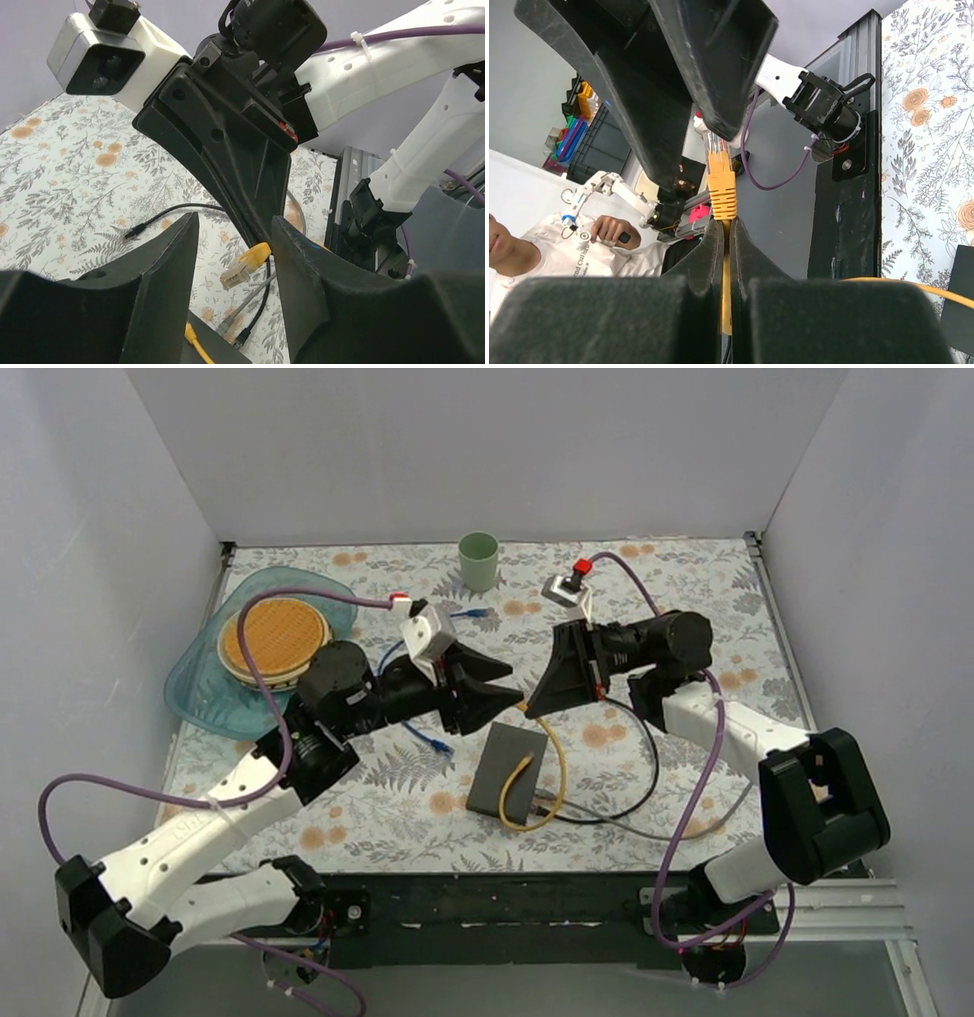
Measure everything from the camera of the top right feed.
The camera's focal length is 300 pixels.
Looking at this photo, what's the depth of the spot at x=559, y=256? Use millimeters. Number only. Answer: 1027
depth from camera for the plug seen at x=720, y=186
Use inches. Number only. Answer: 5.5
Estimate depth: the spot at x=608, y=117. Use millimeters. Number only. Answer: 2166
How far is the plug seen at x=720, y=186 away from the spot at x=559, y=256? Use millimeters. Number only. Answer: 1097
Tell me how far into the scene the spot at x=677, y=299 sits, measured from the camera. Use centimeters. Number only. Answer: 3.5
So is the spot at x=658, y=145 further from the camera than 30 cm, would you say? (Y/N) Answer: N
